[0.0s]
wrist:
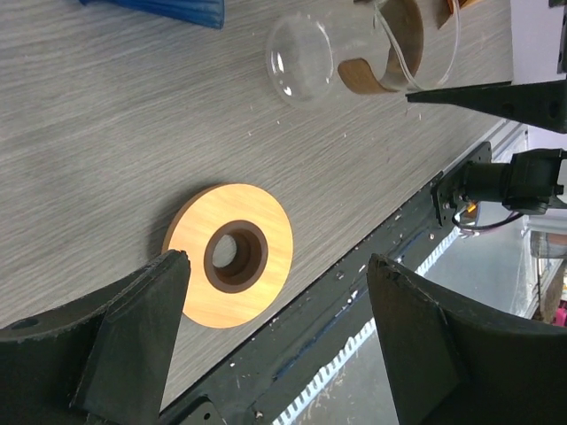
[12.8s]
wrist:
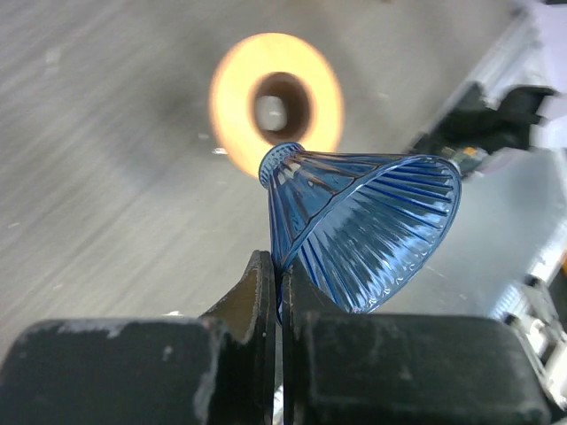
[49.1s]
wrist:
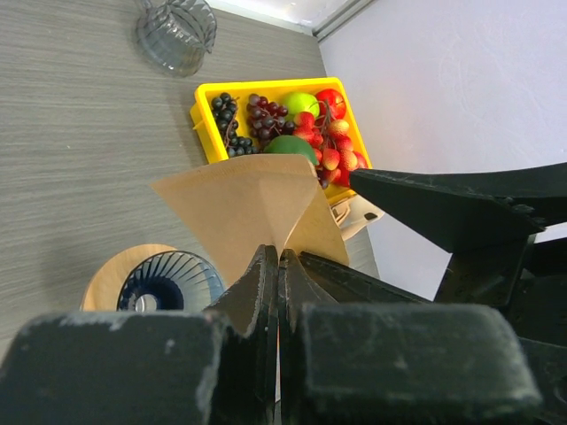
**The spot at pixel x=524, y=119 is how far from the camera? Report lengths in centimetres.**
60.6

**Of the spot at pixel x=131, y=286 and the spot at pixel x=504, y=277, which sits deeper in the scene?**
spot at pixel x=131, y=286

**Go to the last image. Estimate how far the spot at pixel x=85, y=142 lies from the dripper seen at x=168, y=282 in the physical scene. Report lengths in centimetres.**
24.7

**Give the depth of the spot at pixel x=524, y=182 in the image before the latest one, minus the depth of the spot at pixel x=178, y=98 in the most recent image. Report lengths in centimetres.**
19.5

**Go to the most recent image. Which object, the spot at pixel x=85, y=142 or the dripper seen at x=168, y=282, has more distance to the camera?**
spot at pixel x=85, y=142

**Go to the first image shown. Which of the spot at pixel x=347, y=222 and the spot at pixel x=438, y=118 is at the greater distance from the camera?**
spot at pixel x=438, y=118

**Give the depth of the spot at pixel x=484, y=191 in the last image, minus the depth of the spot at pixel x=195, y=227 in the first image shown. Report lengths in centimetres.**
-10.4

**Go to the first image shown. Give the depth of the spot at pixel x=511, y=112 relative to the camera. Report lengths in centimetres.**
18.2

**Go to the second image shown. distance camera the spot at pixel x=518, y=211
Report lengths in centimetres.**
75.8

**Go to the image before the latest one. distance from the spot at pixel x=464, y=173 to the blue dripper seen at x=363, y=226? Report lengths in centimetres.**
55.3

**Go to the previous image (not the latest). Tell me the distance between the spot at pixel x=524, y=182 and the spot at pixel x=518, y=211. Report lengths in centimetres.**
6.3

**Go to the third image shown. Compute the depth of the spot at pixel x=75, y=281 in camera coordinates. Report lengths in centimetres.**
41.4

